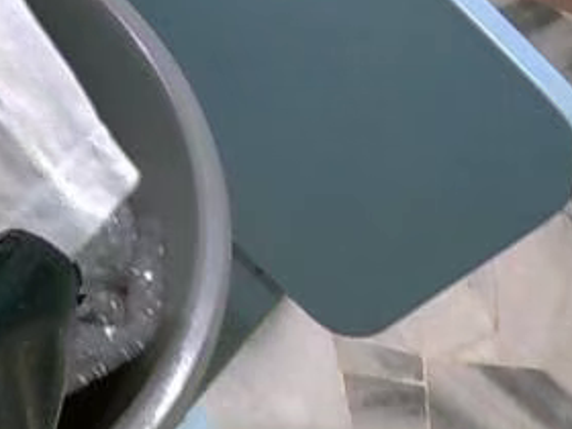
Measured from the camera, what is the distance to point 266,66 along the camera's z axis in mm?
421

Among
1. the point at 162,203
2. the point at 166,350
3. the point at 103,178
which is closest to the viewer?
the point at 103,178

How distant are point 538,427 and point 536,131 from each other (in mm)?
901

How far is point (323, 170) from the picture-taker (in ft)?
1.40

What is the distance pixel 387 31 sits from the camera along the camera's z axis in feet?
1.25

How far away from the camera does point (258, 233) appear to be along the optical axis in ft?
1.53

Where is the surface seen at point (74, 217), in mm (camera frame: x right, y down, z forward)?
(-60, 1, 231)

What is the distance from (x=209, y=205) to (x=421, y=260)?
0.15 metres

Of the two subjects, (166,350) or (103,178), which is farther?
(166,350)

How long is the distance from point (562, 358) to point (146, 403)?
1131 millimetres

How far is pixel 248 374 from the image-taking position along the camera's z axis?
101.6cm

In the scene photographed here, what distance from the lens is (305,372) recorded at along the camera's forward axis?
3.456ft

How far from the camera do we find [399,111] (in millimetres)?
394

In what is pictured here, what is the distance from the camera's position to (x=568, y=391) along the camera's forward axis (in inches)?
48.40

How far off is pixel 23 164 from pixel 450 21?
0.21m

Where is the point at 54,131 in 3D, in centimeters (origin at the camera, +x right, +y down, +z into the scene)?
(-6.5, -2.3, 23.1)

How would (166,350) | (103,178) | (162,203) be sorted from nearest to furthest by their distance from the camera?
(103,178), (166,350), (162,203)

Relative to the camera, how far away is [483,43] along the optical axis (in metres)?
0.36

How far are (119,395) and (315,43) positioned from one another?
0.21 m

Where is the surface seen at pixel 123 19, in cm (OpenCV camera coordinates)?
(-6.8, -8.1, 34.5)

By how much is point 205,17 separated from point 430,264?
0.17m

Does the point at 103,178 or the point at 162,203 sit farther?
the point at 162,203
